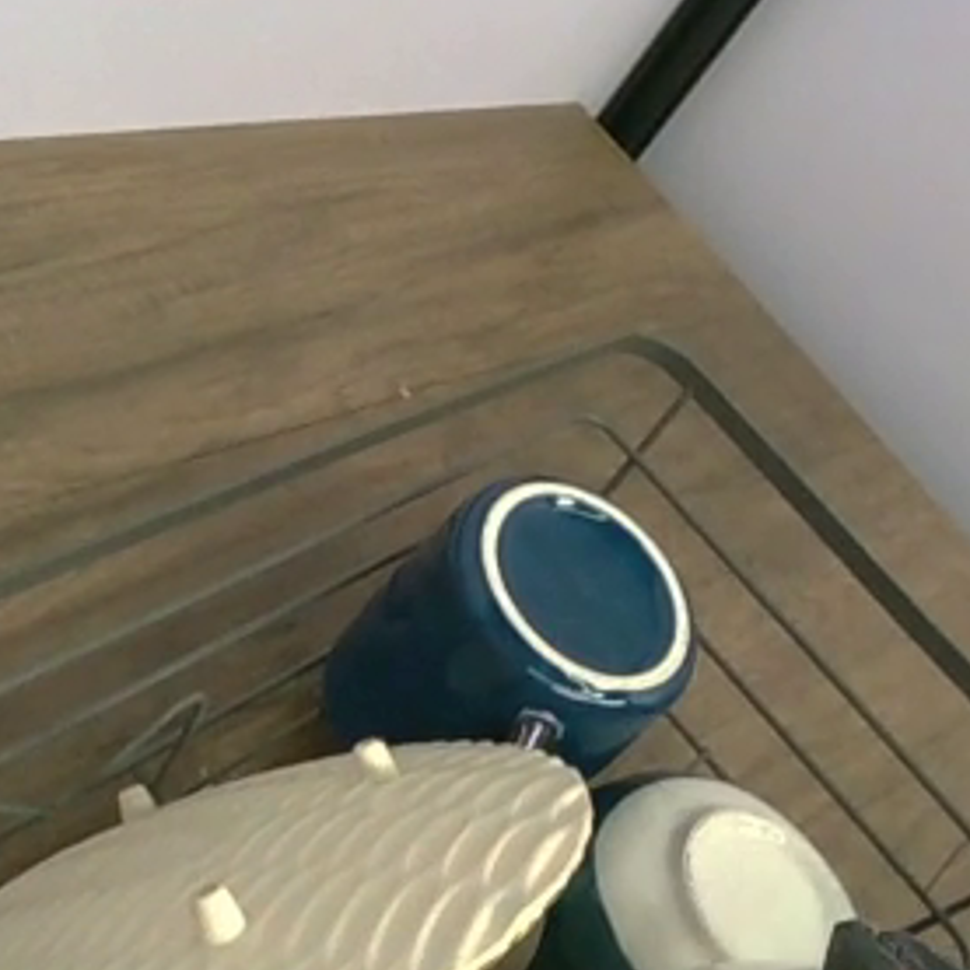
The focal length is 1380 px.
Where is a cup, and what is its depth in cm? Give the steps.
Position in the image: (537, 625)
Edges: (369, 603), (693, 641)
Apparent span = sqrt((693 - 369)^2 + (641 - 603)^2) = 326 px
Physical span ≈ 9.7 cm
Distance = focal length * physical span / apparent span = 1380 * 9.7 / 326 = 41.1 cm
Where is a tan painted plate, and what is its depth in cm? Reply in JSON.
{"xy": [208, 957], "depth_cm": 24.0}
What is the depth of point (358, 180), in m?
0.67
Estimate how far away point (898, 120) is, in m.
0.77
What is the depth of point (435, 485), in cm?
54.8
